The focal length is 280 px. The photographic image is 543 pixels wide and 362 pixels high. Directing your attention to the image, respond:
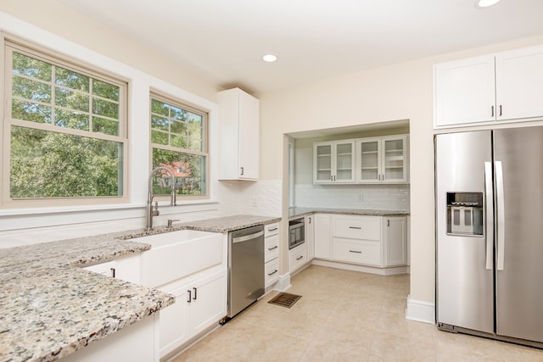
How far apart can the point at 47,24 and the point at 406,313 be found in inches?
146

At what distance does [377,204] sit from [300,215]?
58.5 inches

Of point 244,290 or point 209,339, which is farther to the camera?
point 244,290

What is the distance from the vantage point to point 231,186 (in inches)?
140

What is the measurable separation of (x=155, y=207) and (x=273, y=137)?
1.67 meters

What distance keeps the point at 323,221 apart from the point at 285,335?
2.16m

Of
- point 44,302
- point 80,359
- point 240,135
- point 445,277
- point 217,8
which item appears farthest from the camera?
point 240,135

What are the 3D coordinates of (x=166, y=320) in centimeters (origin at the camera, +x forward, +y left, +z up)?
(187, 71, -94)

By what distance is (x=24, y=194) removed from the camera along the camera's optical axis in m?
1.80

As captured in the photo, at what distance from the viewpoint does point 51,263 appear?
1332mm

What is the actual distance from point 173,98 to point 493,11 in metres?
2.74

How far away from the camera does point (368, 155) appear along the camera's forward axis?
4434 mm

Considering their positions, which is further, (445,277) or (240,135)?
(240,135)

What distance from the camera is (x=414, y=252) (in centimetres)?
269

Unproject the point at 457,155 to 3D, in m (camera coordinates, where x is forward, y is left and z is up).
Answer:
(2.31, -1.56, 0.21)

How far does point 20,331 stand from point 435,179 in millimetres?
2712

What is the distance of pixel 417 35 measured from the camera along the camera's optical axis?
88.9 inches

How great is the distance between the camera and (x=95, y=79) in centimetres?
221

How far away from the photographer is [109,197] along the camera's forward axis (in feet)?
7.45

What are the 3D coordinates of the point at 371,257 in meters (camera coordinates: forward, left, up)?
(3.92, -1.41, -1.08)

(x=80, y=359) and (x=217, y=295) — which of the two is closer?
(x=80, y=359)

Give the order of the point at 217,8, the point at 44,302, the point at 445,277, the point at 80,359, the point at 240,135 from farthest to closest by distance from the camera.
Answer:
the point at 240,135, the point at 445,277, the point at 217,8, the point at 44,302, the point at 80,359

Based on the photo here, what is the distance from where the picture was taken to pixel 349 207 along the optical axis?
4742 mm
